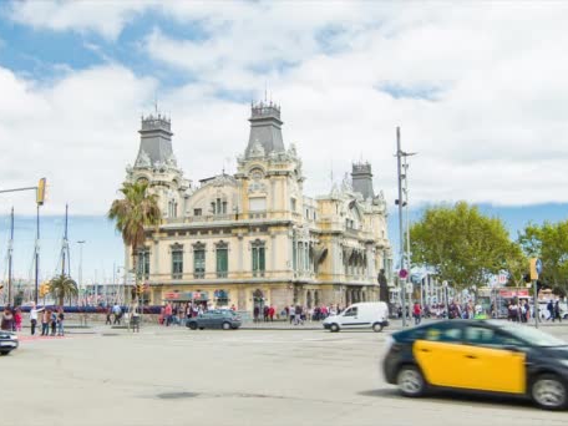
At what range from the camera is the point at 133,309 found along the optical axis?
47855 mm

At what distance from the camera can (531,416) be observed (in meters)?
11.5

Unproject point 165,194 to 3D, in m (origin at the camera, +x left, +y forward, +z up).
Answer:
(11.56, 72.14, 1.76)

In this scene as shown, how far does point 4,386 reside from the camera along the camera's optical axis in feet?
52.6

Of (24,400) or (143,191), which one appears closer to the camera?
(24,400)

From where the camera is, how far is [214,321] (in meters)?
48.6

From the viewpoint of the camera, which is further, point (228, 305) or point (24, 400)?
point (228, 305)

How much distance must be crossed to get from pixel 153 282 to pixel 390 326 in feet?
100

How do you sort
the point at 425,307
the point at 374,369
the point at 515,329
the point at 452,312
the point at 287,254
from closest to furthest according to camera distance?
1. the point at 515,329
2. the point at 374,369
3. the point at 452,312
4. the point at 287,254
5. the point at 425,307

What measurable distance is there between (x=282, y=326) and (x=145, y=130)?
1295 inches

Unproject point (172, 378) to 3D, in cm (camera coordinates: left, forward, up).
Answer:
(264, 1761, -391)

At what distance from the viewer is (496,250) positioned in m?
71.5

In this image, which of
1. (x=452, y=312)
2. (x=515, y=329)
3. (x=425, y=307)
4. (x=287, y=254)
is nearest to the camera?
(x=515, y=329)

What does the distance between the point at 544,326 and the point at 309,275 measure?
29.3 meters

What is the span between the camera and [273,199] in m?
66.8

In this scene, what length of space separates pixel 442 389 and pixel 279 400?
2.90m

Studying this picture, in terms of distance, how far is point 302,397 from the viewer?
547 inches

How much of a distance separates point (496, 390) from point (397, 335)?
216 centimetres

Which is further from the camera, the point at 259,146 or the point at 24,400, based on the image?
the point at 259,146

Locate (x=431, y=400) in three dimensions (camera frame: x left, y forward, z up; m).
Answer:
(-2.58, 13.17, -3.28)

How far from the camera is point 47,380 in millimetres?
17253

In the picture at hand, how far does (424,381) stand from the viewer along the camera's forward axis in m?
13.3

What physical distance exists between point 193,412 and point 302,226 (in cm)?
5699
